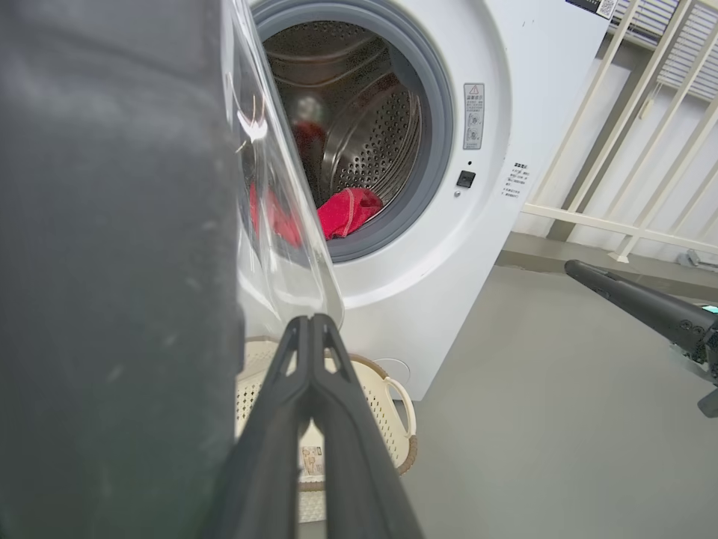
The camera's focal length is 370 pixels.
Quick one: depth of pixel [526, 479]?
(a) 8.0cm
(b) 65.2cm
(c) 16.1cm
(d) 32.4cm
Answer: b
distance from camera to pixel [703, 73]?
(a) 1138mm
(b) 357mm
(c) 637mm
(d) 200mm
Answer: a
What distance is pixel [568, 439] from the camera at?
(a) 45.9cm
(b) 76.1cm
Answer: b
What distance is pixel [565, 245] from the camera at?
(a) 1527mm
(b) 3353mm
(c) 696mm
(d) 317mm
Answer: a
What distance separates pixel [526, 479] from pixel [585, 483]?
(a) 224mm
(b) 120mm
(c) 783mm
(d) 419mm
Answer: b
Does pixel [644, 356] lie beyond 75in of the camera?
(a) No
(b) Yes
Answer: a
